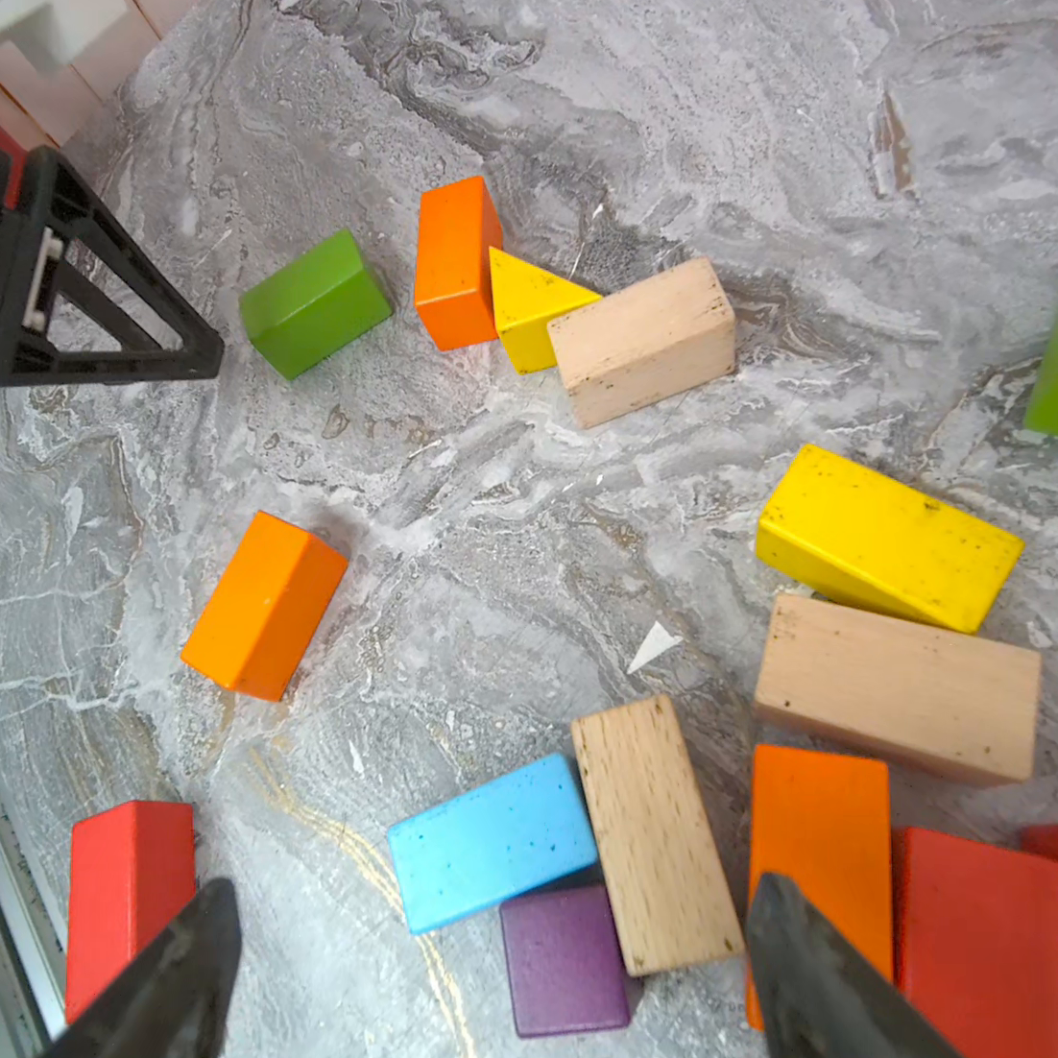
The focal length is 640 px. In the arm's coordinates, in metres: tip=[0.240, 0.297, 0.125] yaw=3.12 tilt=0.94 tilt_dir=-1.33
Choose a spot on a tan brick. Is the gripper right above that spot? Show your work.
Tan brick: pixel (657, 839)
Spot straight below the gripper: (605, 895)
Error right in the picture: about 0.014 m
Error up in the picture: about 0.012 m
Picture right, in the arm's axes = (cos(yaw), sin(yaw)) = (cos(3.12), sin(3.12)) = (-1.000, 0.022)
Picture up, in the arm's axes = (-sin(yaw), cos(yaw)) = (-0.022, -1.000)
Move = error right * picture right + error up * picture up = 0.014 * (-1.000, 0.022) + 0.012 * (-0.022, -1.000) = (-0.014, -0.012) m
Goal = tip + move = (0.240, 0.297) + (-0.014, -0.012) = (0.226, 0.285) m
Length of the move = sqrt((-0.014)^2 + (-0.012)^2) = 0.018 m
Lined up (within 0.02 m)? 0.018 < 0.02, so yes
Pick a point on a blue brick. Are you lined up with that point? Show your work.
Blue brick: pixel (492, 841)
Spot straight below the gripper: (605, 895)
Error right in the picture: about -0.031 m
Error up in the picture: about 0.012 m
Picture right, in the arm's axes = (cos(yaw), sin(yaw)) = (cos(3.12), sin(3.12)) = (-1.000, 0.022)
Picture up, in the arm's axes = (-sin(yaw), cos(yaw)) = (-0.022, -1.000)
Move = error right * picture right + error up * picture up = -0.031 * (-1.000, 0.022) + 0.012 * (-0.022, -1.000) = (0.031, -0.013) m
Goal = tip + move = (0.240, 0.297) + (0.031, -0.013) = (0.271, 0.284) m
Length of the move = sqrt(0.031^2 + (-0.013)^2) = 0.034 m
Lined up (within 0.02 m)? 0.034 >= 0.02, so no
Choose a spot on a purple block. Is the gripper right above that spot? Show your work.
Purple block: pixel (564, 962)
Spot straight below the gripper: (605, 895)
Error right in the picture: about -0.012 m
Error up in the picture: about -0.014 m
Picture right, in the arm's axes = (cos(yaw), sin(yaw)) = (cos(3.12), sin(3.12)) = (-1.000, 0.022)
Picture up, in the arm's axes = (-sin(yaw), cos(yaw)) = (-0.022, -1.000)
Move = error right * picture right + error up * picture up = -0.012 * (-1.000, 0.022) + (-0.014) * (-0.022, -1.000) = (0.012, 0.014) m
Goal = tip + move = (0.240, 0.297) + (0.012, 0.014) = (0.252, 0.311) m
Length of the move = sqrt(0.012^2 + 0.014^2) = 0.018 m
Lined up (within 0.02 m)? 0.018 < 0.02, so yes
